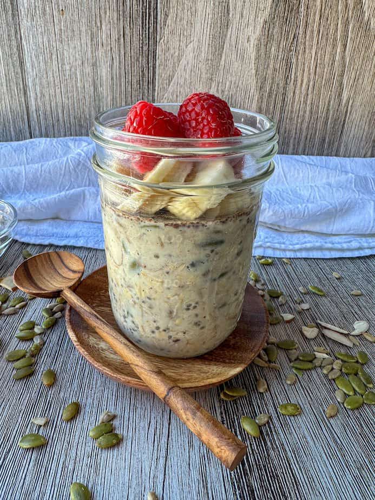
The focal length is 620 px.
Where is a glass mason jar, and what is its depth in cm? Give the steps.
Position in the image: (179, 229)
Edges: (172, 357), (177, 106)
Span in pixels = √((177 - 172)² + (357 - 106)²) = 251 px
True span ≈ 10.2 cm
Depth = focal length × true span / span in pixels = 620 × 10.2 / 251 = 25.2 cm
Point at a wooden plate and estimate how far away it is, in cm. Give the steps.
Position in the image: (173, 367)
Edges: (67, 330), (257, 353)
Span in pixels = √((257 - 67)² + (353 - 330)²) = 191 px
True span ≈ 8.5 cm
Depth = focal length × true span / span in pixels = 620 × 8.5 / 191 = 27.6 cm
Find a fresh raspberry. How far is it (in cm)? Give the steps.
Position in the image: (151, 127)
Edges: (143, 173), (153, 104)
Span in pixels = √((153 - 143)² + (173 - 104)²) = 70 px
True span ≈ 2.7 cm
Depth = focal length × true span / span in pixels = 620 × 2.7 / 70 = 23.9 cm
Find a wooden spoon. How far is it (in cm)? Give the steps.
Position in the image: (165, 388)
Edges: (31, 258), (240, 461)
Span in pixels = √((240 - 31)² + (461 - 258)²) = 291 px
True span ≈ 12.0 cm
Depth = focal length × true span / span in pixels = 620 × 12.0 / 291 = 25.6 cm
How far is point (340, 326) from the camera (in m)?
0.32
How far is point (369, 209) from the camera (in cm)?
40.8
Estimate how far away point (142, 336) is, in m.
0.27
